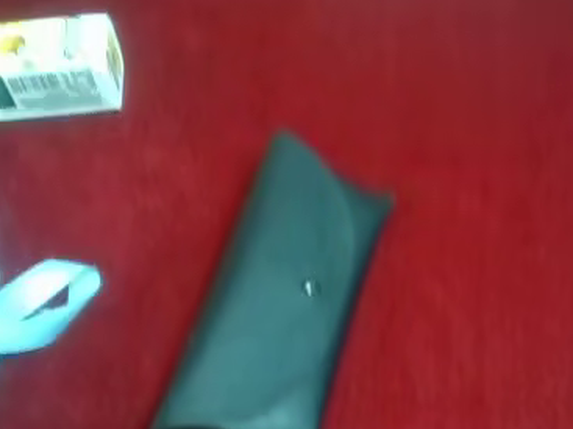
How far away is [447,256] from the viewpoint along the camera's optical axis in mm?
465

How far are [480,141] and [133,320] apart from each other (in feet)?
0.67

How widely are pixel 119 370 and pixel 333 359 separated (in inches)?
4.02

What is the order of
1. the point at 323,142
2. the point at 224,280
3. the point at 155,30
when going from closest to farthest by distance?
the point at 224,280
the point at 323,142
the point at 155,30

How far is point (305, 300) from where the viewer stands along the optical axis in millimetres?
425

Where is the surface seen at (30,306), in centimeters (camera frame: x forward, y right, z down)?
(44.4, -11.7, 4.2)

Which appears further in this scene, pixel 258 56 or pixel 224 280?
pixel 258 56

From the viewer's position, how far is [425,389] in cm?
42.4

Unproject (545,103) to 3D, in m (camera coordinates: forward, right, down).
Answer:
(0.518, 0.141, -0.060)

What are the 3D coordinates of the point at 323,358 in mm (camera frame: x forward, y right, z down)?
(413, 16, 62)

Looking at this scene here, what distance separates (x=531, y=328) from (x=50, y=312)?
0.731 feet

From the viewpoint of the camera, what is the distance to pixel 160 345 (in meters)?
0.45

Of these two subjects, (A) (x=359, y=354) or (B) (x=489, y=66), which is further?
(B) (x=489, y=66)

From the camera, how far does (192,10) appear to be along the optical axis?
1.939 ft

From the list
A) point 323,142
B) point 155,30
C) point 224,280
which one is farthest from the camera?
point 155,30

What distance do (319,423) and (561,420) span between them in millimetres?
105

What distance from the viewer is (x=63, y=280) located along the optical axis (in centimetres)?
45.7

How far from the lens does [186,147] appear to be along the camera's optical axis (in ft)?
1.72

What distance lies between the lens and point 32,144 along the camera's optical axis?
53.6 centimetres

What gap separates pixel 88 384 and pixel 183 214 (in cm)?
10.2

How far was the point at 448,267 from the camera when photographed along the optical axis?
0.46 meters

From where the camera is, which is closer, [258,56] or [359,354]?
[359,354]

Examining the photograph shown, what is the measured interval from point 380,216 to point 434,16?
16.2cm
